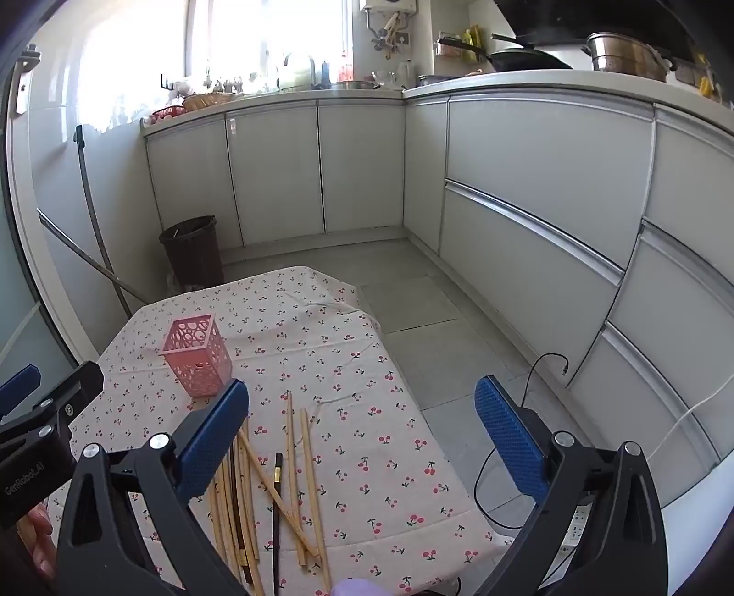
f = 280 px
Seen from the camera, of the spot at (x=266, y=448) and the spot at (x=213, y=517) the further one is the spot at (x=266, y=448).
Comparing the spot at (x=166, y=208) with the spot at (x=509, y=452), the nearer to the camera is the spot at (x=509, y=452).
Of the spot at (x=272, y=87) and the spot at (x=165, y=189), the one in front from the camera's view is the spot at (x=165, y=189).
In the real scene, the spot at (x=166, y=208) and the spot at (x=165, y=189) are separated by 91mm, point to point.
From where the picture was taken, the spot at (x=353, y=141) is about 1111mm away.
